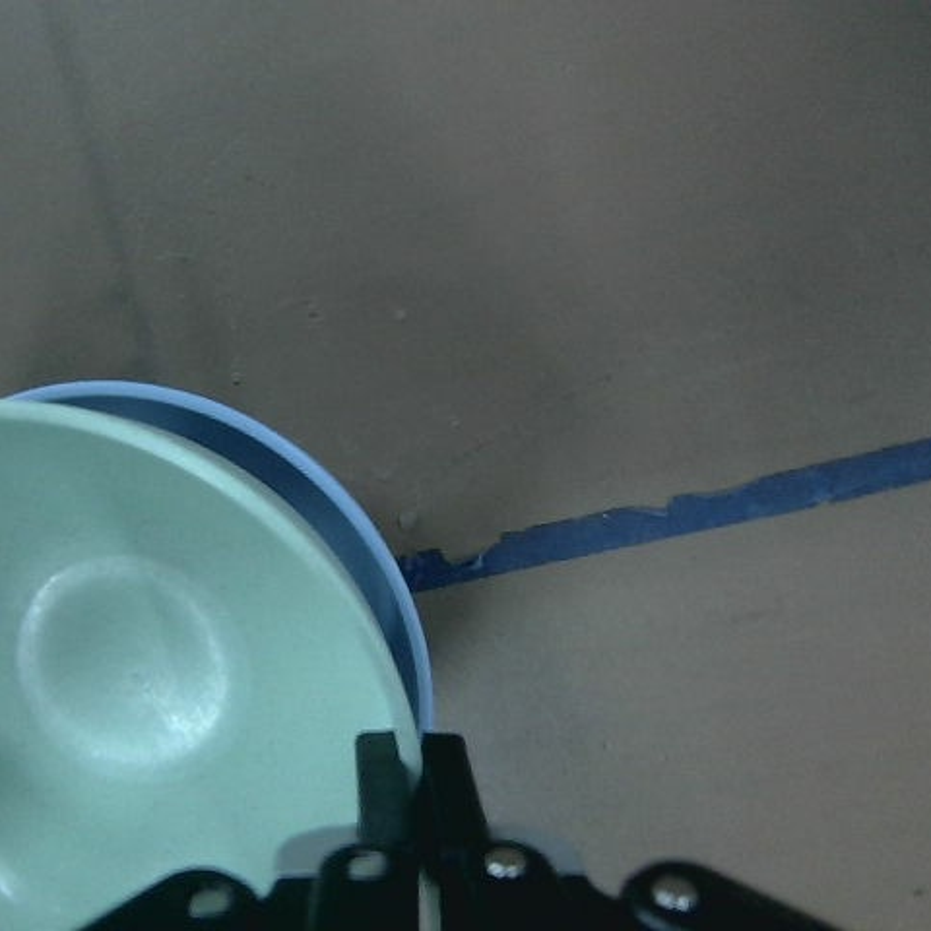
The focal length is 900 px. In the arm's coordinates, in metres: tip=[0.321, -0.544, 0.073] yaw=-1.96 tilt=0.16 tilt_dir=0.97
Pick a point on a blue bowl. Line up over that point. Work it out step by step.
Blue bowl: pixel (187, 416)
Where the gripper would land: (437, 669)
Offset right in the picture: about -0.058 m
Offset up in the picture: about 0.068 m
Picture right, in the arm's axes = (cos(yaw), sin(yaw)) = (cos(-1.96), sin(-1.96)) = (-0.379, -0.925)
Picture up, in the arm's axes = (-sin(yaw), cos(yaw)) = (0.925, -0.379)
Move = offset right * picture right + offset up * picture up = -0.058 * (-0.379, -0.925) + 0.068 * (0.925, -0.379) = (0.085, 0.028) m
Goal = tip + move = (0.321, -0.544) + (0.085, 0.028) = (0.406, -0.516) m
Length of the move = sqrt(0.085^2 + 0.028^2) = 0.089 m
Lined up to begin with (within 0.02 m)? 0.089 >= 0.02, so no
